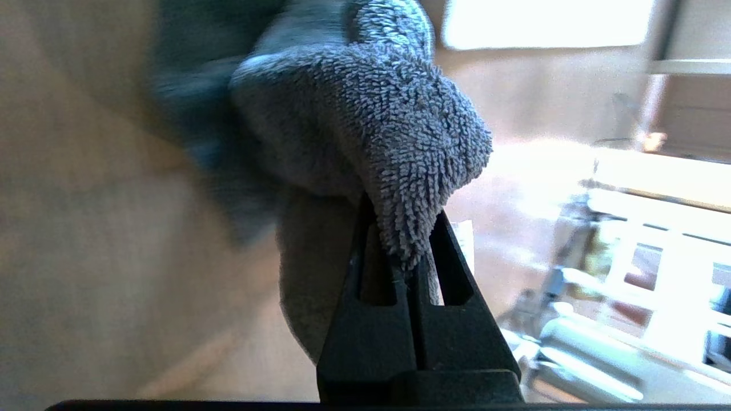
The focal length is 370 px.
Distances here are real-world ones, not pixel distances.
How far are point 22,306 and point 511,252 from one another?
677mm

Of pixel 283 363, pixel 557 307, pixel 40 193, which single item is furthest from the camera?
pixel 557 307

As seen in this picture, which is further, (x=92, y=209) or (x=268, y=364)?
(x=268, y=364)

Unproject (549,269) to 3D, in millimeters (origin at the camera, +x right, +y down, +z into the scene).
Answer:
(463, 147, 928)

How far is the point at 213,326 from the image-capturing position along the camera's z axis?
26.2cm

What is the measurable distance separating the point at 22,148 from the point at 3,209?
0.093ft

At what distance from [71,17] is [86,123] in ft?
0.152

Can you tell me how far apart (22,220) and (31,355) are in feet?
0.227

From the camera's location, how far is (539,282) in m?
0.890

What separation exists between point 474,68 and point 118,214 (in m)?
0.381

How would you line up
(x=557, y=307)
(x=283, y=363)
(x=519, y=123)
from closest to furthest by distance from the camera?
(x=283, y=363) → (x=519, y=123) → (x=557, y=307)

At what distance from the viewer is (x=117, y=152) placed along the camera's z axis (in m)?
0.192

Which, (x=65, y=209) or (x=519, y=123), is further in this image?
(x=519, y=123)

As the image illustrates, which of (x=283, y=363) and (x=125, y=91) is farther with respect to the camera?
(x=283, y=363)

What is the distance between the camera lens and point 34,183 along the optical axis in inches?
6.74

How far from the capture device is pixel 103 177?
190 mm

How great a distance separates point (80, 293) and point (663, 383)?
1.455 metres

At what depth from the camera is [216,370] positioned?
0.273 m

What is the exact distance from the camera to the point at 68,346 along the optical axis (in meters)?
0.194

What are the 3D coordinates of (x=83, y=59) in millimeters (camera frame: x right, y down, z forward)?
(-132, -71, 171)

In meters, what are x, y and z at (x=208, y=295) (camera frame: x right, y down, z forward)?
(-0.108, 0.059, 0.253)

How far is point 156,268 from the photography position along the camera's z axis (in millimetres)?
222

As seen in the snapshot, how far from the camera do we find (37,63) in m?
0.163
